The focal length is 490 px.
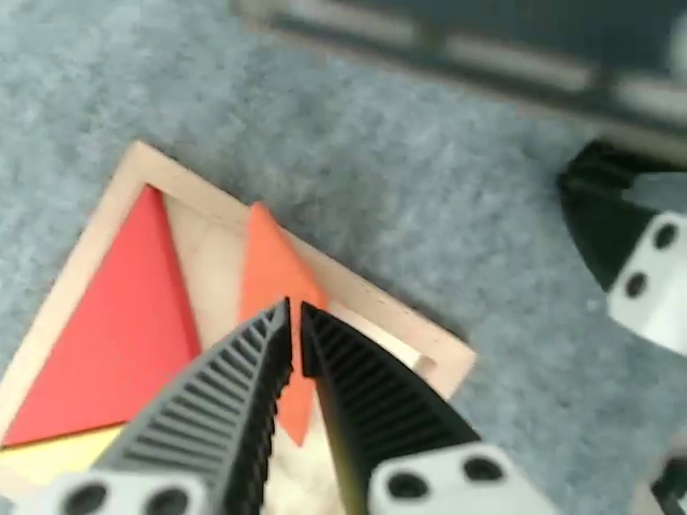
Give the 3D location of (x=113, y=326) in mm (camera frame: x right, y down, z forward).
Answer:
(-66, 22, 148)

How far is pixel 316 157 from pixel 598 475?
0.444 ft

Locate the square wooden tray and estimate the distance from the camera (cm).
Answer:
[190, 179], 14.3 cm

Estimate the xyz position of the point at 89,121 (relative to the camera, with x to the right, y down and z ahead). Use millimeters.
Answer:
(-73, -40, 148)

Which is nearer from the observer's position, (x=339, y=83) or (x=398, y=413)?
(x=398, y=413)

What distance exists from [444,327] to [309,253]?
4.8 centimetres

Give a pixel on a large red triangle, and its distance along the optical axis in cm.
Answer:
(107, 333), 14.8 cm

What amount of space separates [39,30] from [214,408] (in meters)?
0.126

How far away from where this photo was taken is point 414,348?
0.144m

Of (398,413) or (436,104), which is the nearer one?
(398,413)

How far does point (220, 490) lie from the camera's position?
0.073 metres

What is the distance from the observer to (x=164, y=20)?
142 mm

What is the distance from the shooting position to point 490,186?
146mm

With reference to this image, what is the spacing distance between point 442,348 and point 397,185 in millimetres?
50

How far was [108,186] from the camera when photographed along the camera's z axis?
0.473 ft

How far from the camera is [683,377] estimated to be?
0.497ft

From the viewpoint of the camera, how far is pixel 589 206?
0.126 meters

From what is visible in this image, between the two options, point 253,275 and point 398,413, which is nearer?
point 398,413

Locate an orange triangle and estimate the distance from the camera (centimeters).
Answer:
(268,269), 13.5 centimeters

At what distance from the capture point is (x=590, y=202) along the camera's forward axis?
12.7cm
